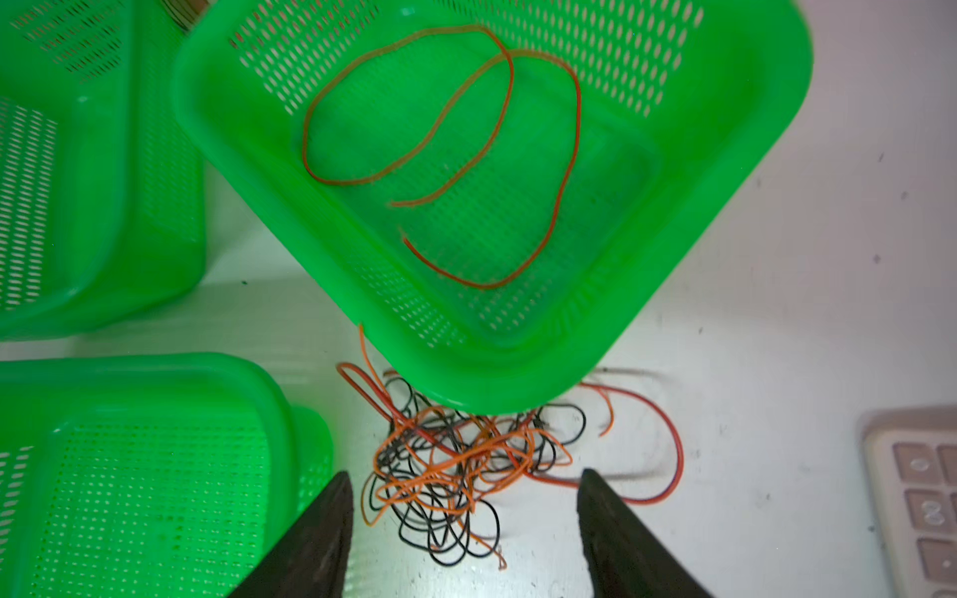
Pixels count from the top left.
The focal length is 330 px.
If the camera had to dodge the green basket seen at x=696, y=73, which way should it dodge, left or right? left
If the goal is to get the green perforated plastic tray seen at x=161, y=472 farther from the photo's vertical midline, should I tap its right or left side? right
